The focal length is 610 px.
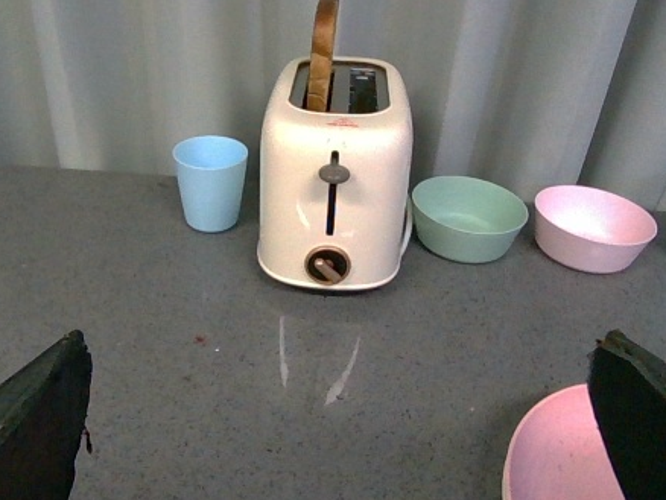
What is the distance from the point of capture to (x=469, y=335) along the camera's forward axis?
21.39 inches

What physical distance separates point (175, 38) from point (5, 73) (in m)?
0.238

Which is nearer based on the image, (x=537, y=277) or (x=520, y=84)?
(x=537, y=277)

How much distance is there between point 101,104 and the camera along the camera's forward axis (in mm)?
709

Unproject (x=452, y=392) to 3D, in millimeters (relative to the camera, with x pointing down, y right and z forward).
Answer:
(110, 92, 483)

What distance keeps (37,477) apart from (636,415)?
85mm

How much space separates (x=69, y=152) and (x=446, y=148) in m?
0.463

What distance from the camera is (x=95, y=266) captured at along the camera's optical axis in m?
0.579

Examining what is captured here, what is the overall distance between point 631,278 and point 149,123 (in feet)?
1.863

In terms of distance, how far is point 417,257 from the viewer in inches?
25.27

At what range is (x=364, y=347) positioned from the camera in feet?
1.703

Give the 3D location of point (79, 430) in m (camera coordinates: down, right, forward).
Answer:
(0.028, -0.040, 0.093)

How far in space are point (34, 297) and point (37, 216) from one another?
6.00 inches

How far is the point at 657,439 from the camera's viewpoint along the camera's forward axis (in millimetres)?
89

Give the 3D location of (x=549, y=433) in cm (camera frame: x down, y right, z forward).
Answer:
(12.4, 14.6, 42.7)

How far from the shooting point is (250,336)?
517mm

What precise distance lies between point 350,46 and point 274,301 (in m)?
0.312

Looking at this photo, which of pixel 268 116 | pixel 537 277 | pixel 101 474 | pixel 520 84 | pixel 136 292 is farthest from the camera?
pixel 520 84

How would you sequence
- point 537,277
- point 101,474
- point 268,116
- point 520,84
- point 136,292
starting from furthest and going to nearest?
point 520,84 → point 537,277 → point 136,292 → point 268,116 → point 101,474

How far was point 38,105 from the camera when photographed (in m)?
0.721

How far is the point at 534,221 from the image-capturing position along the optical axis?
67.7cm

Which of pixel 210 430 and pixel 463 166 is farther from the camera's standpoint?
pixel 463 166

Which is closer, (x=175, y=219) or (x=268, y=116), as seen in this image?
(x=268, y=116)
